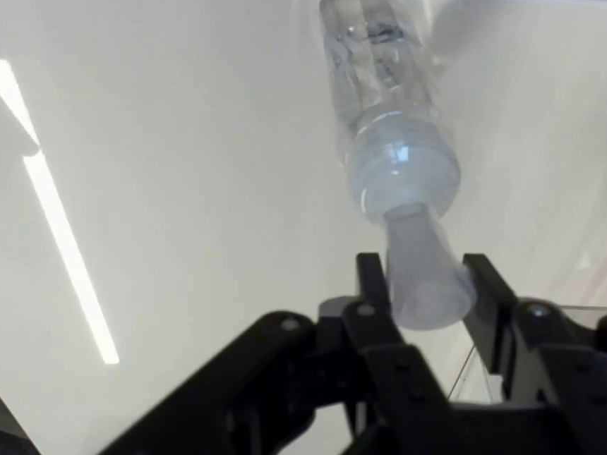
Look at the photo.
how far away is the surface at (473, 208) from the camera in this shot
Use metres.
0.368 metres

So is the bottle at (390, 102) further from the camera than 0.32 metres, would you say? Write 1 for yes and 0 for no.
0

ok so the surface at (595, 154) and the surface at (251, 247), which one is further away from the camera in this shot
The surface at (251, 247)

